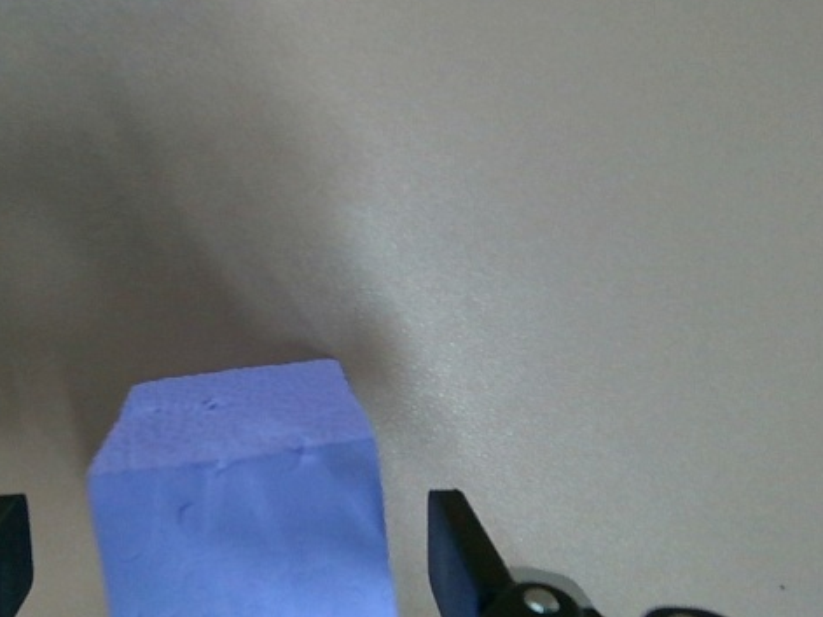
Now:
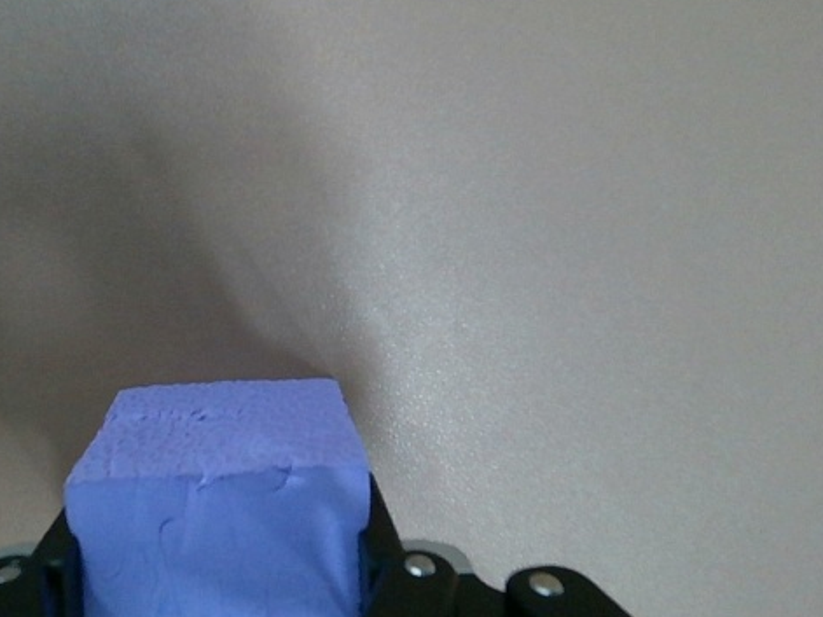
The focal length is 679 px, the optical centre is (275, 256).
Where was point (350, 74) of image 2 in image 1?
[356, 62]
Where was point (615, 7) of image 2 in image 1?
out of view
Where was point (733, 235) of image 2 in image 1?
[731, 201]
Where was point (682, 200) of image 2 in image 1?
[680, 169]
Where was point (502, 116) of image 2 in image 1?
[504, 96]
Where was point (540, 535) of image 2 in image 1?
[556, 496]
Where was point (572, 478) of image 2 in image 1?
[584, 440]
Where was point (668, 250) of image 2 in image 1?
[669, 219]
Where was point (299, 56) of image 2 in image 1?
[306, 48]
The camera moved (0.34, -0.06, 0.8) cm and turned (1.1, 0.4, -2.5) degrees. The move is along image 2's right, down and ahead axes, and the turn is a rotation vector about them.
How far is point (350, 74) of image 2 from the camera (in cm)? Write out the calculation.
Same point in image 1: (356, 62)
Lens distortion: small
Without the rotation = (356, 62) rotated by (-1.1, -0.4, 2.5) degrees = (359, 80)
Parallax in x = 359 - 350 = 9 px, too small to triangulate
Depth by eye ~ 18.0 cm
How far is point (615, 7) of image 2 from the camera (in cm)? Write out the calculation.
Same point in image 1: out of view, so can't triangulate
Depth by eye ~ 18.2 cm
